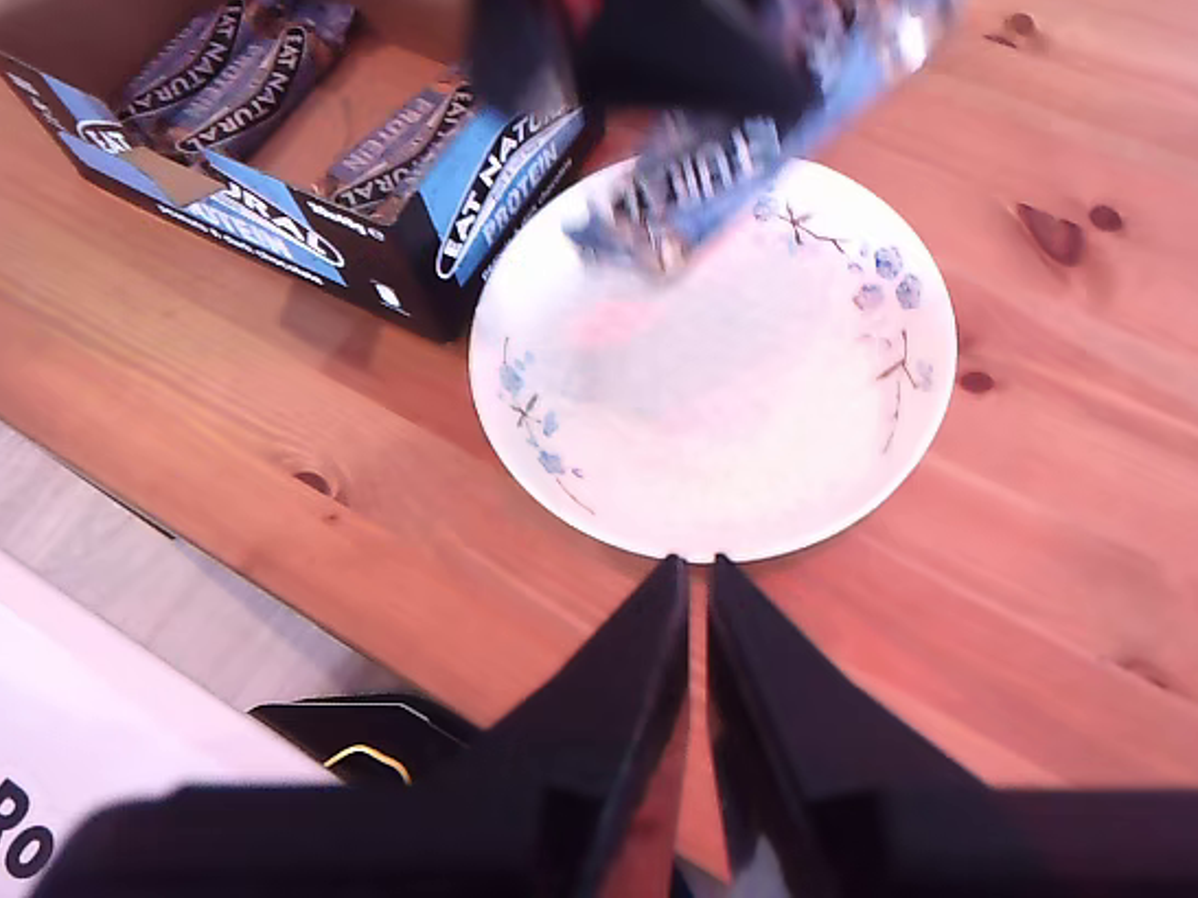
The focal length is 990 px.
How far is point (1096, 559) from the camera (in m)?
0.380
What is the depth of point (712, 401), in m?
0.411
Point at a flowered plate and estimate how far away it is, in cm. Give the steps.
Position in the image: (741, 406)
Edge pixels: (471, 365), (953, 359)
Size in pixels = √((953 − 471)² + (365 − 359)²) = 482 px
Real size ≈ 19.0 cm
Depth = focal length × real size / size in pixels = 990 × 19.0 / 482 = 39.0 cm
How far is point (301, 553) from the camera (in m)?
0.395
